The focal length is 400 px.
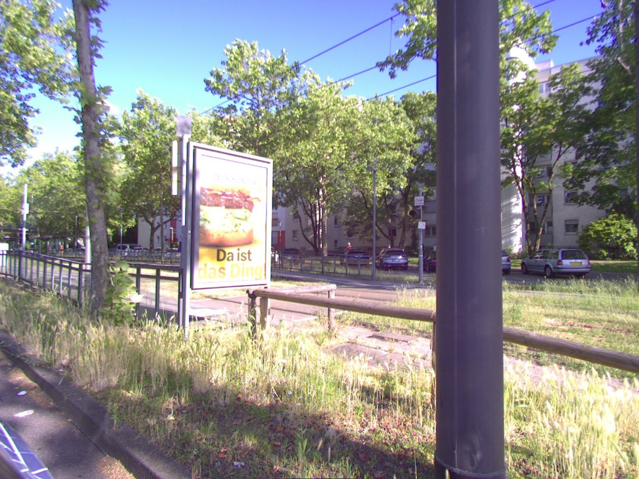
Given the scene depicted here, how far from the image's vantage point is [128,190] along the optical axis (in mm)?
42280

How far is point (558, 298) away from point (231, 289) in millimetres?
8399

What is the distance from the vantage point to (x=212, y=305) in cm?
944

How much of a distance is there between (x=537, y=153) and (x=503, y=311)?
24.5 metres

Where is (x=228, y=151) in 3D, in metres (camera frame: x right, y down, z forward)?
(-1.31, -1.22, 5.74)

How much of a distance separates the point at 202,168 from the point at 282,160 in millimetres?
21800

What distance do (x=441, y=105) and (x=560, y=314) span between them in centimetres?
753

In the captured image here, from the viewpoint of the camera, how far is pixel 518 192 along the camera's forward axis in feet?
121

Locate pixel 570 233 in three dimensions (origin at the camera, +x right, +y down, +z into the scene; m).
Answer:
(23.91, -0.52, 37.72)

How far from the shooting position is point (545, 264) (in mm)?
19944

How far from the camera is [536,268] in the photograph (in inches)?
824

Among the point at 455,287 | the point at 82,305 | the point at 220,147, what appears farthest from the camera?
the point at 455,287

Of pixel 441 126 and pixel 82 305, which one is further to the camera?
pixel 82 305

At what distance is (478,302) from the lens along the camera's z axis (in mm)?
9682

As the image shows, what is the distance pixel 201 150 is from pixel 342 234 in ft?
158

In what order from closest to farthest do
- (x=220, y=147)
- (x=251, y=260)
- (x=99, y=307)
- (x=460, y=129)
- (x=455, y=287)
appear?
(x=460, y=129) → (x=220, y=147) → (x=251, y=260) → (x=99, y=307) → (x=455, y=287)

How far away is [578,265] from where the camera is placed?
18.7 m

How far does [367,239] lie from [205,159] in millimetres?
46417

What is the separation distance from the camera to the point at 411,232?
47504 millimetres

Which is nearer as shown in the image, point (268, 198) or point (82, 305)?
point (268, 198)

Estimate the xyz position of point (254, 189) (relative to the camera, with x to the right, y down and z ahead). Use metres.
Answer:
(-1.00, -0.74, 6.10)

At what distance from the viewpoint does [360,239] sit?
170 feet
